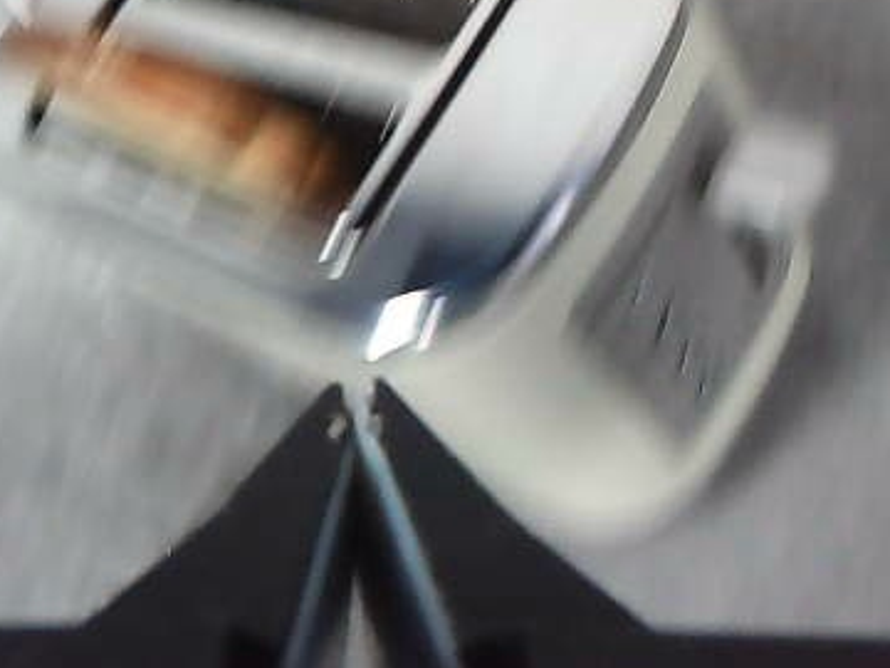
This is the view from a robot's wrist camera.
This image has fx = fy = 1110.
[INFO] the toaster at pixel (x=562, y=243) left-right offset from the gripper axis (cm; positive means left): -4.7
[INFO] remaining stroke from fingertips to the toaster (cm): 13.3
